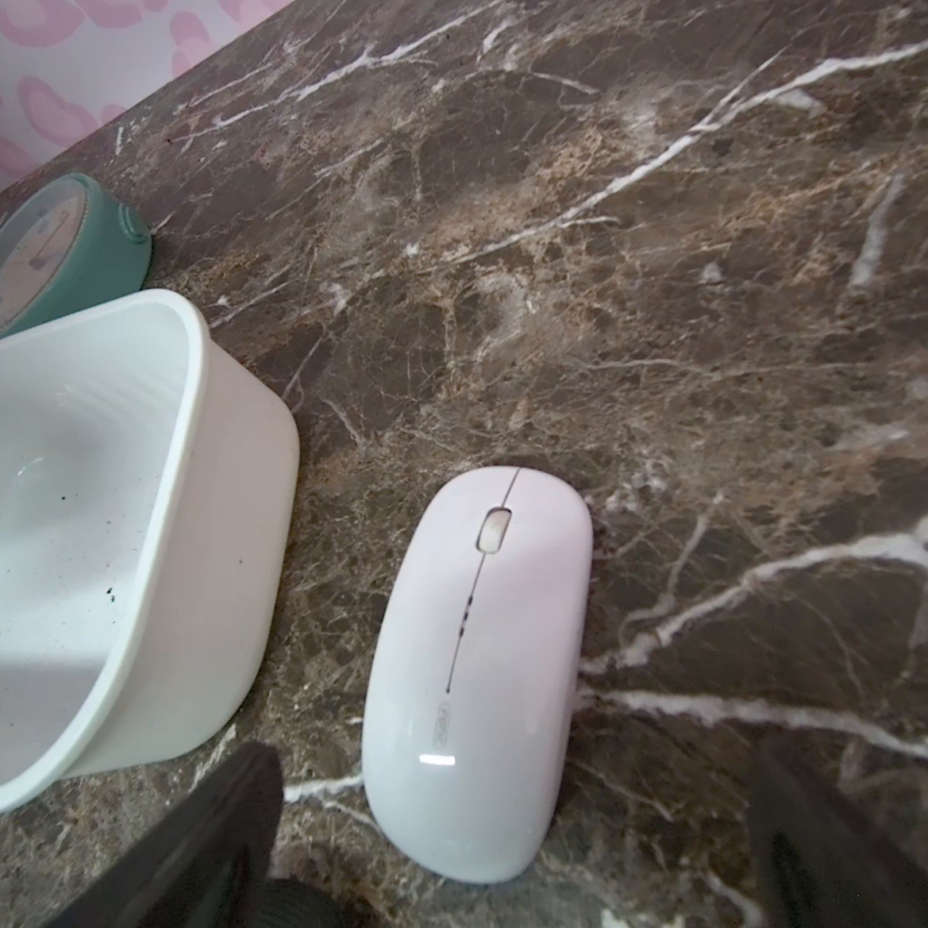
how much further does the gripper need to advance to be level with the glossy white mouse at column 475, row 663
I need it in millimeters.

44 millimeters.

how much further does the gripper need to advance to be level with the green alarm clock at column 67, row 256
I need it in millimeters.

269 millimeters.

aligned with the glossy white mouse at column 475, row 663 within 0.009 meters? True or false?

False.

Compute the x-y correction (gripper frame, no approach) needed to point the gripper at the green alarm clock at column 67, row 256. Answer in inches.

Left by 10.2 inches and up by 2.0 inches.

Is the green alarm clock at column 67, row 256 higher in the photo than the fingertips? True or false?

True.

